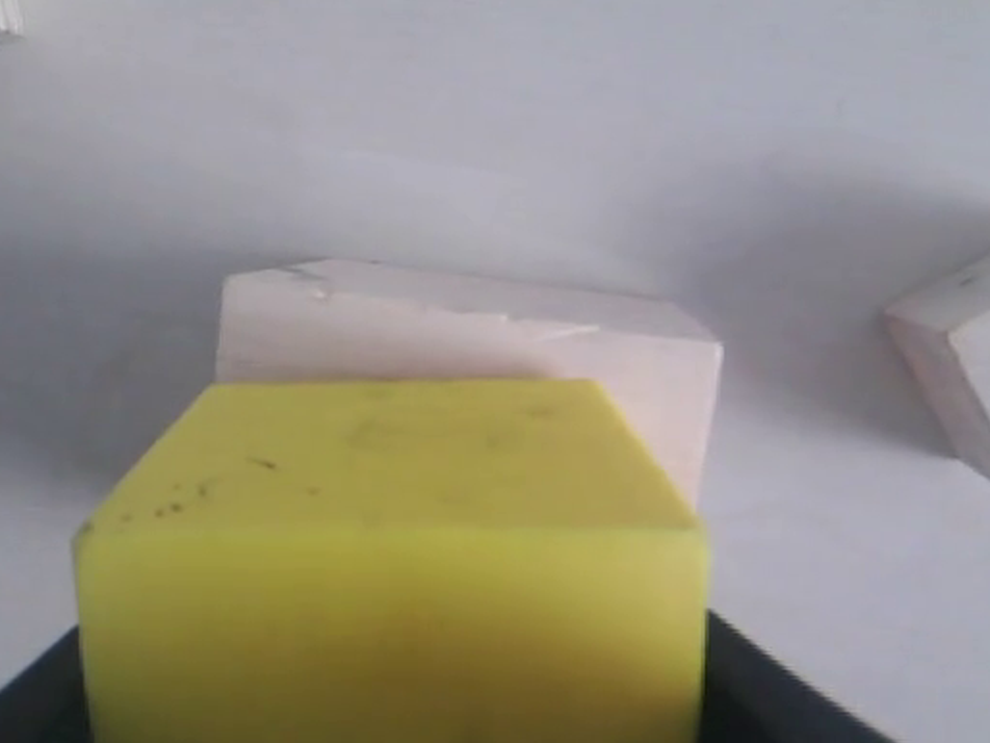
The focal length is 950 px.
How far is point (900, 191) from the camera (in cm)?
20.9
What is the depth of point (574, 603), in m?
0.090
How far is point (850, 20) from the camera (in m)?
0.205
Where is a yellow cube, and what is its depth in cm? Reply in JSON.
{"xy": [393, 616], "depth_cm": 9.0}
